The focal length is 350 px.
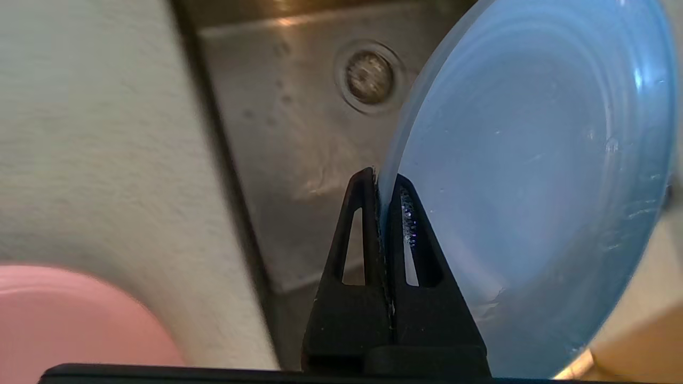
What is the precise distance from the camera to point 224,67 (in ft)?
1.56

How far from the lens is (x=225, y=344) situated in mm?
269

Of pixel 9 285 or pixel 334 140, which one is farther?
pixel 334 140

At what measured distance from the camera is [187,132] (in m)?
0.26

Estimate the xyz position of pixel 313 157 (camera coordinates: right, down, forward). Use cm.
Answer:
(-4.3, -5.8, 51.2)

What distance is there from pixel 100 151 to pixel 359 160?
0.35 metres

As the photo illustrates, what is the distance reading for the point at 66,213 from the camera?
235mm

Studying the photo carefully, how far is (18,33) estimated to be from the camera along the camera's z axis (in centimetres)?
23.2

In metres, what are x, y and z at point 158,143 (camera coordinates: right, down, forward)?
(-0.136, -0.039, 0.255)

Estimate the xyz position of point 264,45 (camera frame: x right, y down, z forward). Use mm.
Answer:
(-112, -216, 495)

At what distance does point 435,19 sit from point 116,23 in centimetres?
50.1

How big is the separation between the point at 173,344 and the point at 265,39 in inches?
16.42

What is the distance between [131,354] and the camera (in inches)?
9.26

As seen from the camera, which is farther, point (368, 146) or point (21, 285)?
point (368, 146)

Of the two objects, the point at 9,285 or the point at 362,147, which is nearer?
the point at 9,285

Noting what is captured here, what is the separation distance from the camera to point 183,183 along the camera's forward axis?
0.853 feet

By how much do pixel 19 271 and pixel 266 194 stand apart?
29.1 centimetres

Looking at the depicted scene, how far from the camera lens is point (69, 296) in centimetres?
23.1

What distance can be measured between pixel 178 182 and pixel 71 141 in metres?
0.07

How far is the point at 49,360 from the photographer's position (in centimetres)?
22.8

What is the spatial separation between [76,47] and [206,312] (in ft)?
0.70
